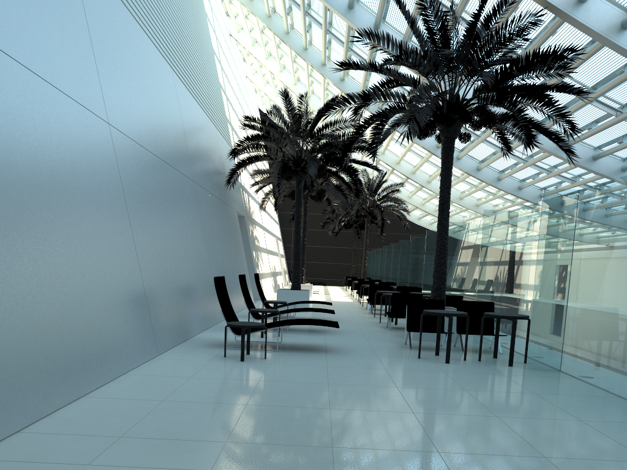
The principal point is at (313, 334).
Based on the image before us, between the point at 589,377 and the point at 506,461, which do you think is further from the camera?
the point at 589,377

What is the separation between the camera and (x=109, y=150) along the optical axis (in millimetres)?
7211

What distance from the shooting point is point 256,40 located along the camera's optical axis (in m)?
27.4

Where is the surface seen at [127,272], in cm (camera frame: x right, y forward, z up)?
(-247, 708, 82)

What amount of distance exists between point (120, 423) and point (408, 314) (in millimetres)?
6622

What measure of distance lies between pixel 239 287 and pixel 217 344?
7420mm

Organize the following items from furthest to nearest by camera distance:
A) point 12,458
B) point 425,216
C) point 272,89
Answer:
1. point 425,216
2. point 272,89
3. point 12,458

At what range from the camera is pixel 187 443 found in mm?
4068

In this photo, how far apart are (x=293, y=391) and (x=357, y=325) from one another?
24.1ft

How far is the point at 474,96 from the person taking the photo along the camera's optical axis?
10.6 metres

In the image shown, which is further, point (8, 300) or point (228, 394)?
point (228, 394)

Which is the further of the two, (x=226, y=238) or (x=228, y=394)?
(x=226, y=238)

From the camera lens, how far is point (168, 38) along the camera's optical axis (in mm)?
12174

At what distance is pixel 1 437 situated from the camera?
3.94m

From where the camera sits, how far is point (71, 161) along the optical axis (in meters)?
5.96

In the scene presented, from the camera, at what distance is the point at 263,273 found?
2362 centimetres

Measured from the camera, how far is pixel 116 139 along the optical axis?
7.52 meters

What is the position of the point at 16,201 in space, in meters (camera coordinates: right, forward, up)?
(-2.61, 4.69, 1.17)

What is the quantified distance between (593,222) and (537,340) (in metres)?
1.81

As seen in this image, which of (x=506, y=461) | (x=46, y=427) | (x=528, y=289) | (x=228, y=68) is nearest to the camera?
(x=506, y=461)

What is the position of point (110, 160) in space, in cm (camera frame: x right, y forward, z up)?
(-273, 717, 234)

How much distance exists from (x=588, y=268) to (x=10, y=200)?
22.6 feet

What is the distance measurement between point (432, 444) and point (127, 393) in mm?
3129
